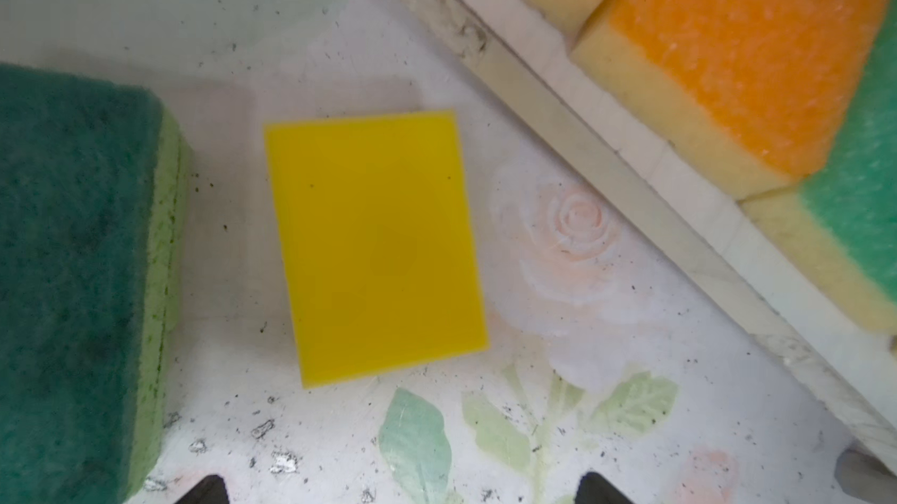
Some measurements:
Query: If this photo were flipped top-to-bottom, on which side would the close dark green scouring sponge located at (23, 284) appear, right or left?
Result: left
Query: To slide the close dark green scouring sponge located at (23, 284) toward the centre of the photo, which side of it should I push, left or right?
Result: left
